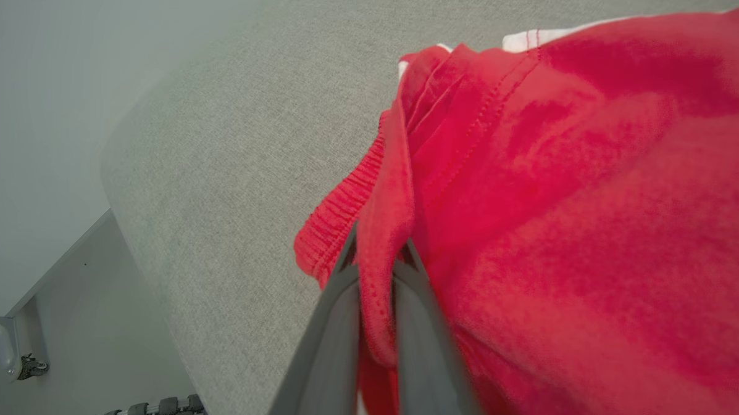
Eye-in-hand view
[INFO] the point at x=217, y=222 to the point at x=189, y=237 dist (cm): 2.9
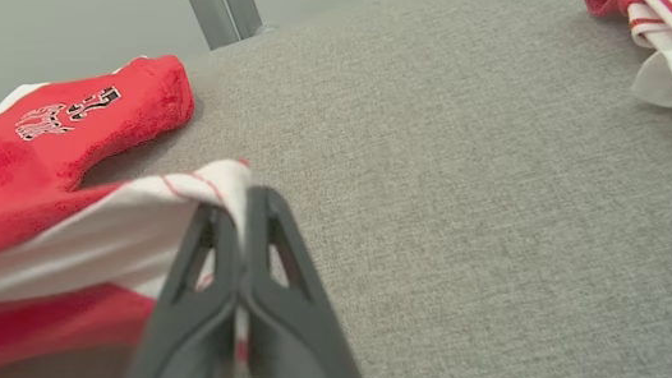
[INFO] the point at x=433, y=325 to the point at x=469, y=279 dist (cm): 2.1
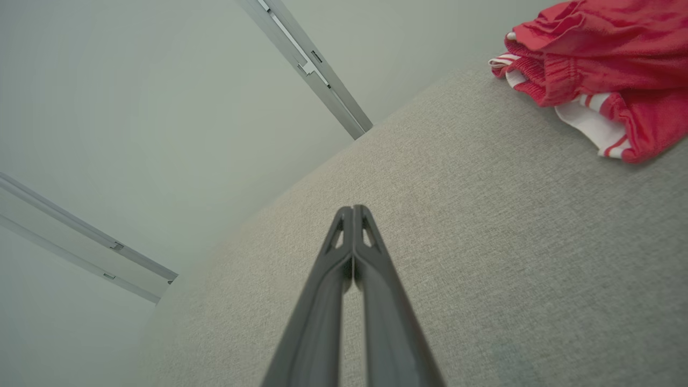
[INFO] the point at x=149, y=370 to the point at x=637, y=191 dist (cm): 61.3
